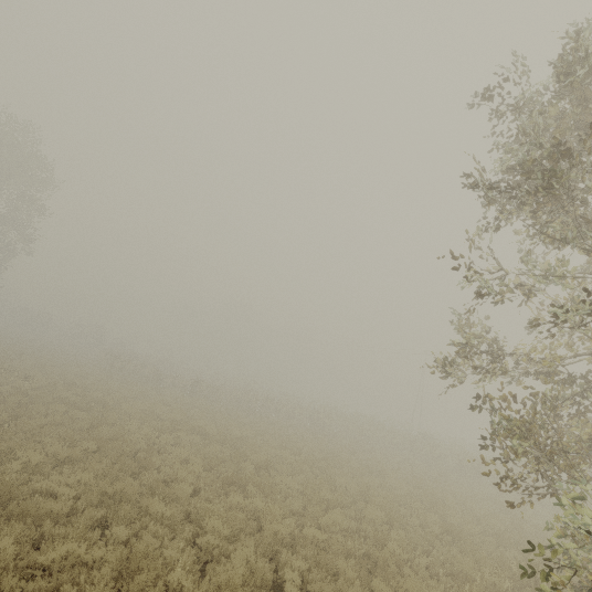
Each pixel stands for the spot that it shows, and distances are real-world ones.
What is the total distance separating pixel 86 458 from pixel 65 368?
63.6ft

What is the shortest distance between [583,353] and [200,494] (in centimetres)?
970

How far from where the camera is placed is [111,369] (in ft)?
100

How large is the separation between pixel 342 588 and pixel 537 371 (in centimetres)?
587

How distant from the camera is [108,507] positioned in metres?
7.96

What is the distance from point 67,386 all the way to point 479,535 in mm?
20288

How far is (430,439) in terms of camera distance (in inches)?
1204

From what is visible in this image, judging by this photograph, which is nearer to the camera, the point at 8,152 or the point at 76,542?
the point at 76,542

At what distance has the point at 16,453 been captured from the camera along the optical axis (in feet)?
31.4

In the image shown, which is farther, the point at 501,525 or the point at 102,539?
the point at 501,525

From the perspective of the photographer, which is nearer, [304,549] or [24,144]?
[304,549]

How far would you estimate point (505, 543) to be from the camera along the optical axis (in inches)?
436

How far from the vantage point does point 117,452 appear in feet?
36.5

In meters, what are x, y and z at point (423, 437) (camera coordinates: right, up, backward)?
(11.35, -12.66, -29.82)

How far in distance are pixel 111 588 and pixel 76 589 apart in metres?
0.47

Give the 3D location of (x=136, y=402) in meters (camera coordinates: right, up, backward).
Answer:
(-8.73, -5.98, -19.76)

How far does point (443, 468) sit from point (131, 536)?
70.9ft

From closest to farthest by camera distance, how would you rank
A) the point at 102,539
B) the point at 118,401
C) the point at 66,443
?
the point at 102,539 < the point at 66,443 < the point at 118,401

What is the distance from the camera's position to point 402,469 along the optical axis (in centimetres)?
1941

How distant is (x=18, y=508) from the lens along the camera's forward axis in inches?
253

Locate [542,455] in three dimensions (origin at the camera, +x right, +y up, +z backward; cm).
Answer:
(431, -279, -571)

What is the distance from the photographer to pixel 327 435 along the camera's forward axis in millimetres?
24894

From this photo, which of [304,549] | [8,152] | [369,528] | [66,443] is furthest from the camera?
[8,152]
